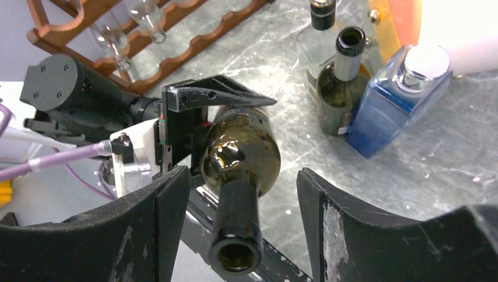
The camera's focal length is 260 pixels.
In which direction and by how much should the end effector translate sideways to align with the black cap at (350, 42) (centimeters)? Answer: right by 10.4 cm
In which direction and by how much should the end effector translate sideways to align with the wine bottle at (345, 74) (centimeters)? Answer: right by 11.3 cm
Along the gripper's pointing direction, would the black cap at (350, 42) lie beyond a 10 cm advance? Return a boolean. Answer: true
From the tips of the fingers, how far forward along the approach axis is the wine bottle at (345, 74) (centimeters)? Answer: 17.0 cm
